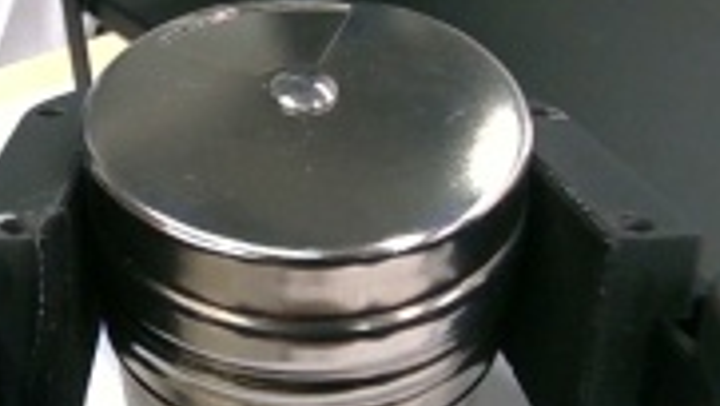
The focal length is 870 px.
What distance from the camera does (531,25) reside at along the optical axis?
309 millimetres

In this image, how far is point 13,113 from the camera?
51.7 centimetres

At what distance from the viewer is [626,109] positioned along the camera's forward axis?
0.27 m

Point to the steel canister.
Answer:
[300, 268]

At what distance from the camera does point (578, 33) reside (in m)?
0.30

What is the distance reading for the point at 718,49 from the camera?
0.30 meters

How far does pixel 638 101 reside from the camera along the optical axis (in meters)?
0.27

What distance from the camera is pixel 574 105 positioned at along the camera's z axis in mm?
265
